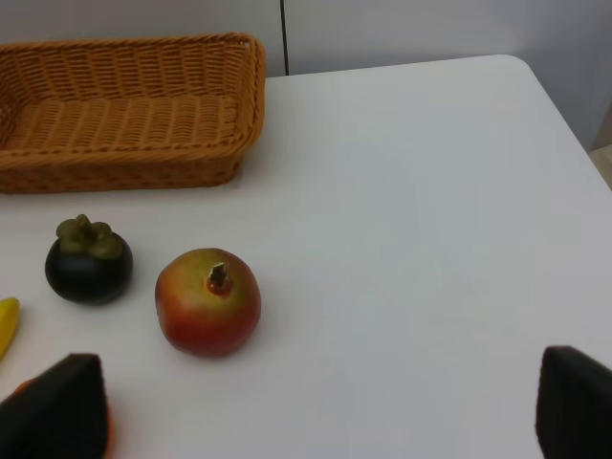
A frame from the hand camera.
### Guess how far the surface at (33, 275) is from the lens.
I'd say 48.3 cm.

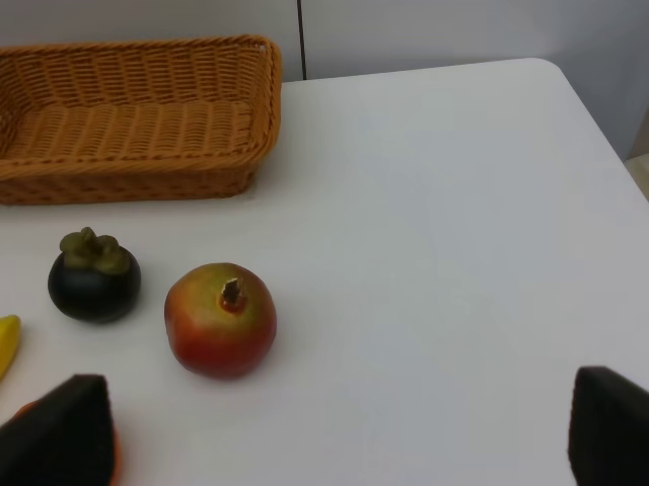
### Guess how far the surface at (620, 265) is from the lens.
I'd say 46.7 cm.

